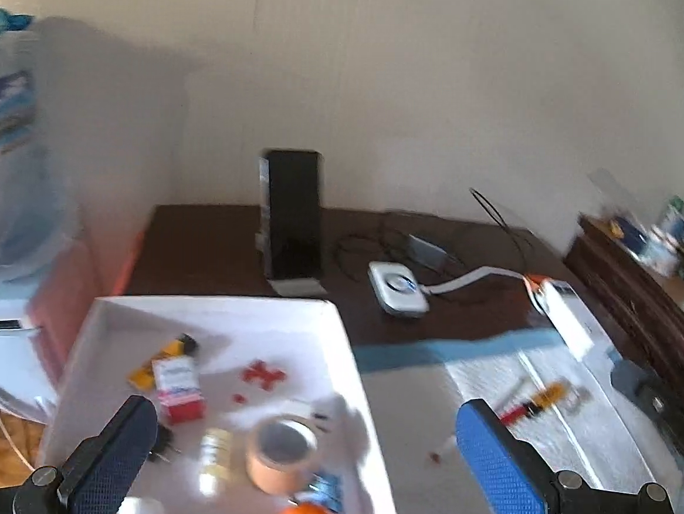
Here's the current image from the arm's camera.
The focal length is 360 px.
If the image were mirrored left to right before planning, on which side, right or left, would the red-and-white box at <179, 391> appear? right
If you numbered the dark phone and the white charger from right to left, which would get number 1: the white charger or the dark phone? the white charger
A lid slides in horizontally and hides the dark phone only after hiding the white charger. From which side of the image does it enter: right or left? right
Suppose two copies of the red-and-white box at <179, 391> slid sideways at the same speed in opposite directions. Which way, left or right, is the one that exits the photo first going? left
